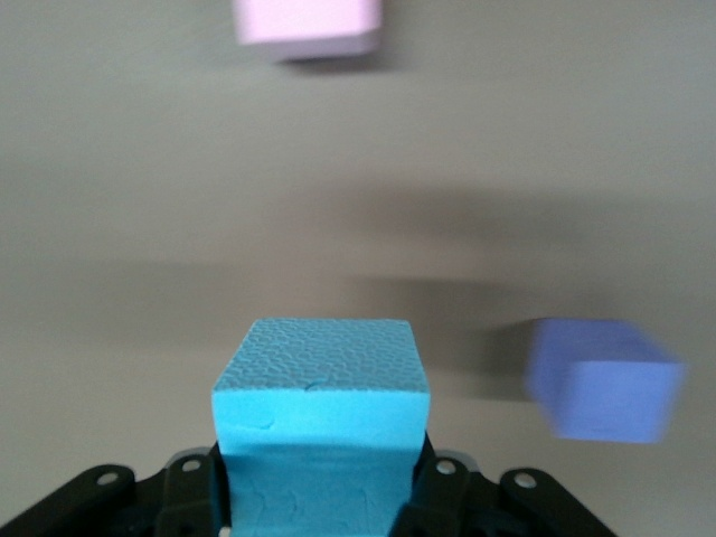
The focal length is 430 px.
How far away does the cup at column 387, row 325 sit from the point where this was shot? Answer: No cup in this image.
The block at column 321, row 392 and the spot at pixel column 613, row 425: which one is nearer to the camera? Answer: The block at column 321, row 392.
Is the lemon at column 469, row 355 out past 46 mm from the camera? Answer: Can't see any lemon.
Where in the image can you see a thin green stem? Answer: Not in the image.
